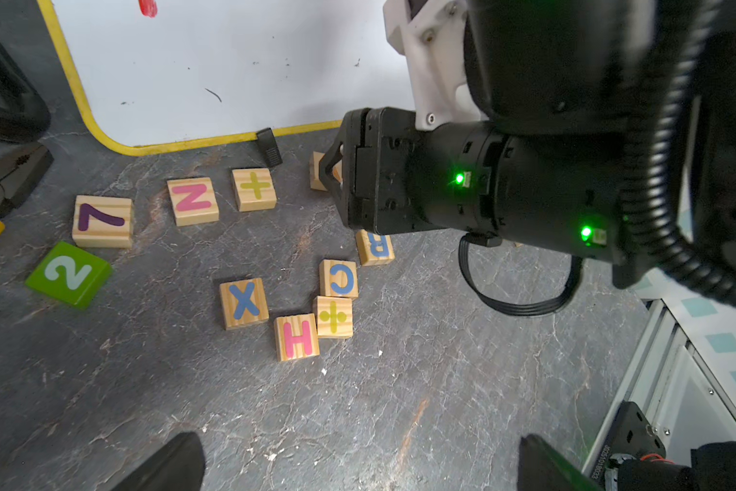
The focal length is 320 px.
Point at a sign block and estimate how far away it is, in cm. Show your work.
Position in the image: (242, 295)
Edge pixels: (241, 280), (247, 325)
Size in pixels = sqrt((247 - 241)^2 + (325 - 280)^2) = 45 px
Actual size ≈ 3.1 cm
Depth = focal length * actual size / size in pixels = 320 * 3.1 / 45 = 22.0 cm
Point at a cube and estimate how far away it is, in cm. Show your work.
Position in the image: (254, 190)
Edge pixels: (235, 192), (273, 185)
Size in pixels = sqrt((273 - 235)^2 + (192 - 185)^2) = 39 px
Actual size ≈ 3.0 cm
Depth = focal length * actual size / size in pixels = 320 * 3.0 / 39 = 24.6 cm
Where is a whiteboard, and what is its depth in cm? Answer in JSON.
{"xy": [242, 61], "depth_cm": 23.4}
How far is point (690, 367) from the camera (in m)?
0.479
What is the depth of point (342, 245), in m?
0.298
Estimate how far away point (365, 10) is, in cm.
27.2
